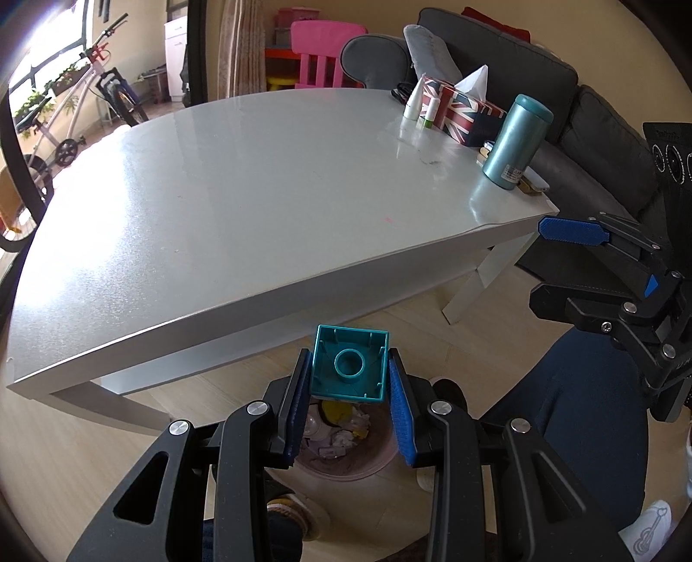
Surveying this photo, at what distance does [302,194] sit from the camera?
262mm

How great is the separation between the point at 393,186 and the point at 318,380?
25.5 cm

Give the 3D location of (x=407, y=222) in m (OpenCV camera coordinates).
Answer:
(0.059, -0.073, 0.263)

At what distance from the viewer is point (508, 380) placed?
663 mm

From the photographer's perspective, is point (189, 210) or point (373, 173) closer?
point (189, 210)

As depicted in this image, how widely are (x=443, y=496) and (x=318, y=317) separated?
0.41 meters

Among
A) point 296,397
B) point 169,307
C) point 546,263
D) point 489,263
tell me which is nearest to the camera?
point 296,397

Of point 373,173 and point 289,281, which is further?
point 373,173

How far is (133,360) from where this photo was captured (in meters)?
0.17

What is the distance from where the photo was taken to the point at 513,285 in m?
0.87

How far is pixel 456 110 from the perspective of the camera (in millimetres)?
396

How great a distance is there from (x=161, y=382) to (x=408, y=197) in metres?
0.46

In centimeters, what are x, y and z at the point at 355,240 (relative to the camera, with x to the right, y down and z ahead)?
(0.5, -4.8, 23.7)

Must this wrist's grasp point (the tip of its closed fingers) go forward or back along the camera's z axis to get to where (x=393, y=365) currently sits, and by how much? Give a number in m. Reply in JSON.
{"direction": "back", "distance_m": 0.025}

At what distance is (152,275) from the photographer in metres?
0.18

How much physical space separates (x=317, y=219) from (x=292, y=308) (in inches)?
3.43

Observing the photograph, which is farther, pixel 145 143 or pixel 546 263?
pixel 546 263

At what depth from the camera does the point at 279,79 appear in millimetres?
1067

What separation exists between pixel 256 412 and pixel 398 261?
0.20 m

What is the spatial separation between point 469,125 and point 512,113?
131 millimetres

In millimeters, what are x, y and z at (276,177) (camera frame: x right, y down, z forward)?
(-84, -131, 274)

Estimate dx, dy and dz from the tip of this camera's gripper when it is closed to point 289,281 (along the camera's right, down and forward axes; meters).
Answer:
(-0.047, -0.044, 0.073)

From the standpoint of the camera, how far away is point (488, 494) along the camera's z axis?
0.46 meters

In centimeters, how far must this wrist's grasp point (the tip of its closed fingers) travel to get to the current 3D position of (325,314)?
32.5

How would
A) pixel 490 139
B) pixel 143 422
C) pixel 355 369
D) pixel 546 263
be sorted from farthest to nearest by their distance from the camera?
pixel 546 263 → pixel 490 139 → pixel 143 422 → pixel 355 369

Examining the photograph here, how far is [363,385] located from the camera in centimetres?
11.0

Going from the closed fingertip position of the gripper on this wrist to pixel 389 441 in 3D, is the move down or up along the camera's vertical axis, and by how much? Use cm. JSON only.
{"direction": "down", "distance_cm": 21.6}
